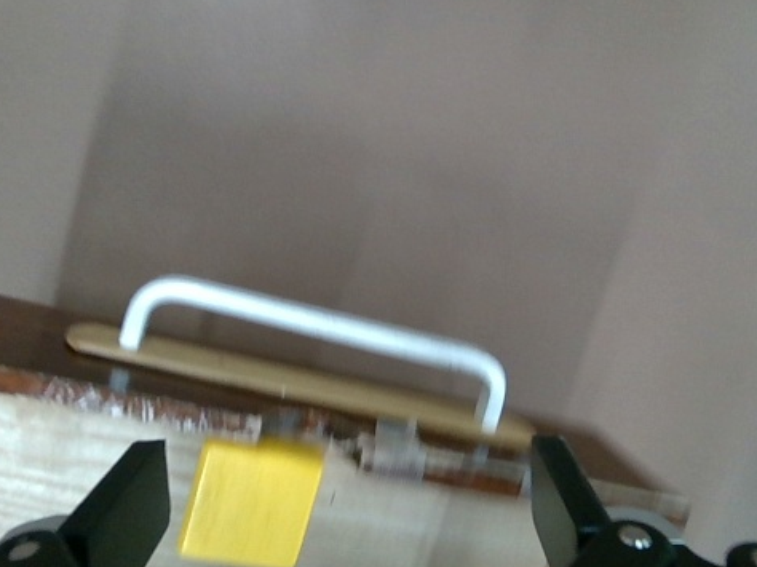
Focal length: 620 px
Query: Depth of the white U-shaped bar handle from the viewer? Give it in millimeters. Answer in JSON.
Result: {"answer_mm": 261}
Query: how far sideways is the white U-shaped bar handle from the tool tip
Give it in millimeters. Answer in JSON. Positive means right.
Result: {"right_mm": 6}
